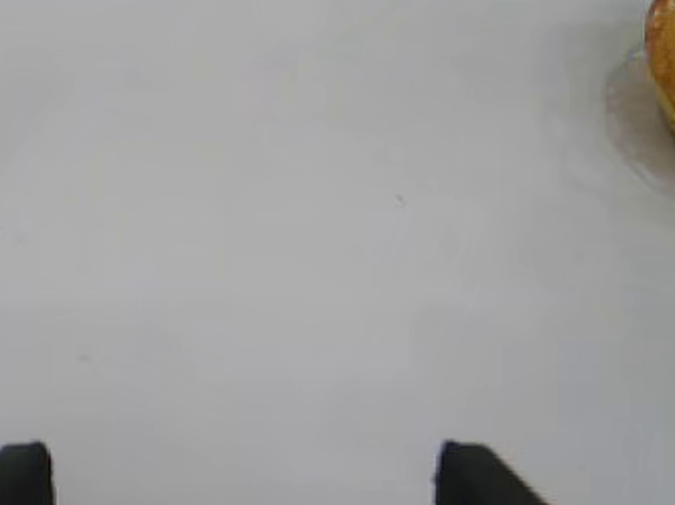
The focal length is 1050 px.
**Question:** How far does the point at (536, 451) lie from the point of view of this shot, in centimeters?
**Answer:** I'd say 38.0 cm.

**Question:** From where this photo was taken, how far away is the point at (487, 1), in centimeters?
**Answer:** The point at (487, 1) sits about 52.3 cm away.

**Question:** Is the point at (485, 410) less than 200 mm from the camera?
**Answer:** no

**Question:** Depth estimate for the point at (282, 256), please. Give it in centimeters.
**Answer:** It's about 42.1 cm away.

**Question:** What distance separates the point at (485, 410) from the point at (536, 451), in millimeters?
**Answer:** Just about 23 mm.

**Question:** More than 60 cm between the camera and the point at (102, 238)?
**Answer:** no

